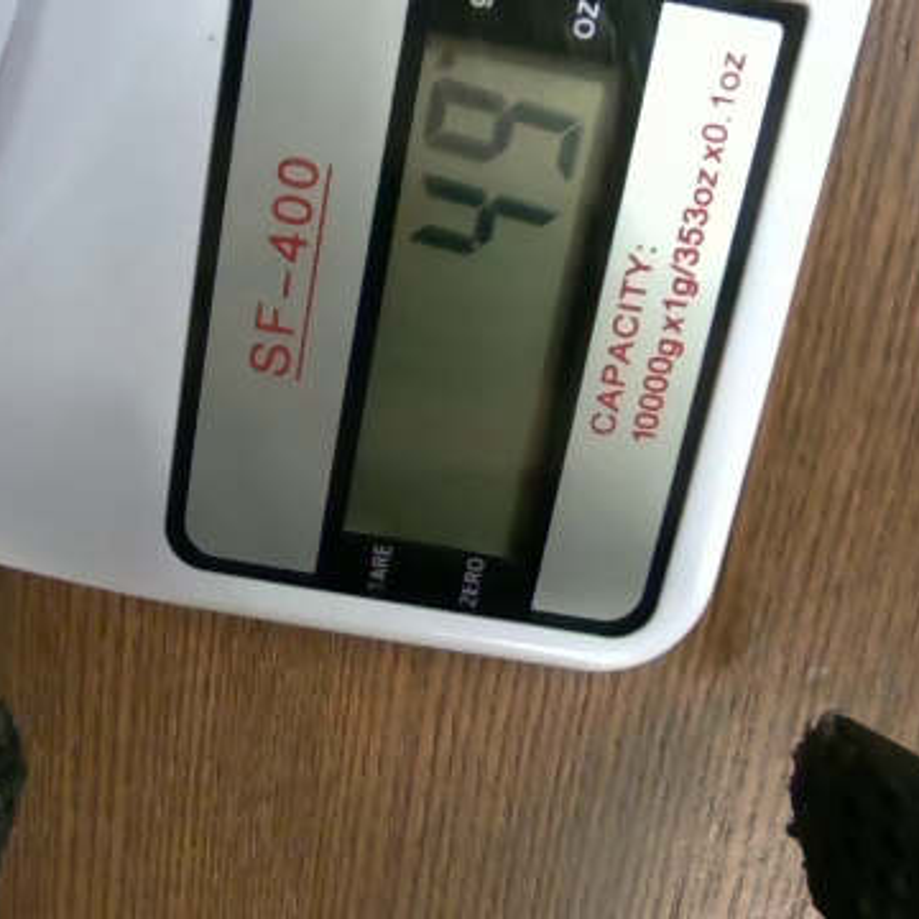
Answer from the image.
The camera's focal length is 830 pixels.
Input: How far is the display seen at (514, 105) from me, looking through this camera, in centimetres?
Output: 8.3 cm
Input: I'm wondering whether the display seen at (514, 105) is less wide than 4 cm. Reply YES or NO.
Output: YES
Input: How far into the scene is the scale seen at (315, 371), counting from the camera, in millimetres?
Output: 89 mm
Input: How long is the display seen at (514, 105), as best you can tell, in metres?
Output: 0.052 m
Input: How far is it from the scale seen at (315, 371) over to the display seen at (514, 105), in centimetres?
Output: 3.4 cm
